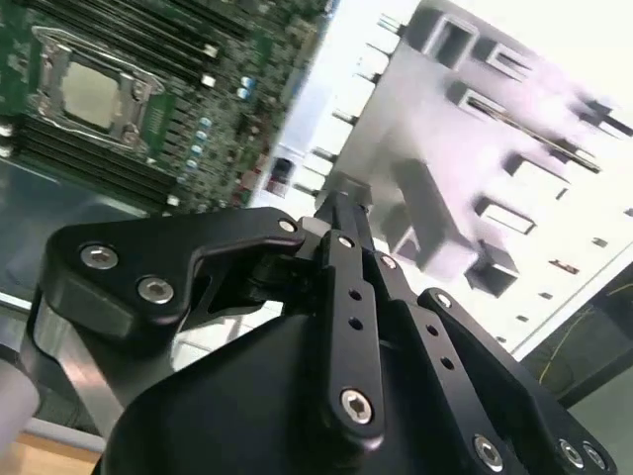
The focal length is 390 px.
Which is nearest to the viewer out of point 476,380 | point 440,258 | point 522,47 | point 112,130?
point 476,380

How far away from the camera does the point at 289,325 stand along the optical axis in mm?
88

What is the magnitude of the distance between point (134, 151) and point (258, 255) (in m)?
0.290

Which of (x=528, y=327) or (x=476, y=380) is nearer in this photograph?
(x=476, y=380)

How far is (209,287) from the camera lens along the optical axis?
100mm

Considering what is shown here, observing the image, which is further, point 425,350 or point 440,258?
point 440,258

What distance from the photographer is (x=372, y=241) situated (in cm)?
14.4

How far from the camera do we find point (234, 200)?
372mm

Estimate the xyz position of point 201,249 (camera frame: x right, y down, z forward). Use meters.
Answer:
(-0.026, 0.004, 0.091)

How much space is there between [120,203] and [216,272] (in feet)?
1.059

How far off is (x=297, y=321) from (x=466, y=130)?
0.302 meters

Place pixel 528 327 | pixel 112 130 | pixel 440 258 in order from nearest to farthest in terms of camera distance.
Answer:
pixel 440 258 → pixel 112 130 → pixel 528 327

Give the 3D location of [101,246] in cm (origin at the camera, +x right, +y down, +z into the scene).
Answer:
(-4.3, 0.2, 7.8)

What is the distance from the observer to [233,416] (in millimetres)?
62

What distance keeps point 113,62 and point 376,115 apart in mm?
217

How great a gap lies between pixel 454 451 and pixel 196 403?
0.145ft

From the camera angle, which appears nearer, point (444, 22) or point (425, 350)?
point (425, 350)

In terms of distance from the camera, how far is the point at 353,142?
0.350 meters

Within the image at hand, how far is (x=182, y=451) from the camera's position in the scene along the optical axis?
54 millimetres

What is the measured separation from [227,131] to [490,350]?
0.288 m

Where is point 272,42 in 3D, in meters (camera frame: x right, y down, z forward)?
(-0.033, -0.148, 0.299)

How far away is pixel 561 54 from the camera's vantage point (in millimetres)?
310

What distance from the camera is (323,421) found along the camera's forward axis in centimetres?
6.1
